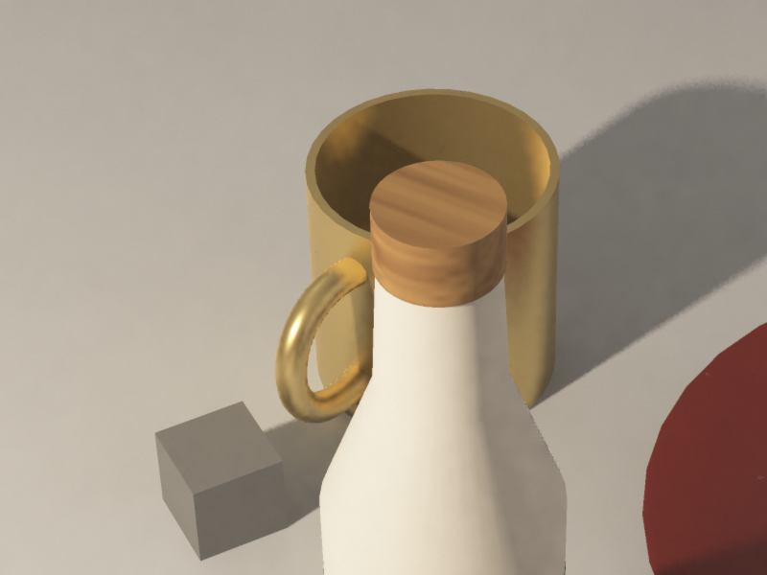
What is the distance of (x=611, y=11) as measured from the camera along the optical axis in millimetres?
1003

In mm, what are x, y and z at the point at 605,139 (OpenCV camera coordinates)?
(82, -54, 943)

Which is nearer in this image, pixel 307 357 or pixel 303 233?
pixel 307 357

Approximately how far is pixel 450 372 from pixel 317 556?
0.765 feet

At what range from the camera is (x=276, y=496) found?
79.1 centimetres

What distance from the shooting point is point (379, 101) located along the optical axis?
830 millimetres

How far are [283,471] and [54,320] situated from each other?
0.131 m

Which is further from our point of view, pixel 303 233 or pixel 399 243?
pixel 303 233

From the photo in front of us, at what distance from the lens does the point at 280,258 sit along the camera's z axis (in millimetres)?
898

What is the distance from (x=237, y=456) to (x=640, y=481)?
0.130 metres

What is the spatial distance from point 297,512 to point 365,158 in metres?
0.120

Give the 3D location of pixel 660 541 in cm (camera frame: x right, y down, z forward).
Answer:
(8.3, 7.6, 76.7)

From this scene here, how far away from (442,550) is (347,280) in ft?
0.656

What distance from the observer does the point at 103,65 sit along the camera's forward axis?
38.78 inches

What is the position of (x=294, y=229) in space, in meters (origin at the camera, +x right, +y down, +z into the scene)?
(-0.031, -0.021, 0.910)

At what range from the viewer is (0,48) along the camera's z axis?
99.5 cm

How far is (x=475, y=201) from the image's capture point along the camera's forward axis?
1.835ft

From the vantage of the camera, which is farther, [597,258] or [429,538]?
[597,258]

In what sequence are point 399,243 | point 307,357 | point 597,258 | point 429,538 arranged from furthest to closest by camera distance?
point 597,258 → point 307,357 → point 429,538 → point 399,243

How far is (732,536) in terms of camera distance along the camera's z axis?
0.780 metres

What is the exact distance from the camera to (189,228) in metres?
0.912

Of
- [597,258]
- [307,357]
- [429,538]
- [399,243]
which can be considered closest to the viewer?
[399,243]

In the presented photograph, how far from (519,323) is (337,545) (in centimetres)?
21.2
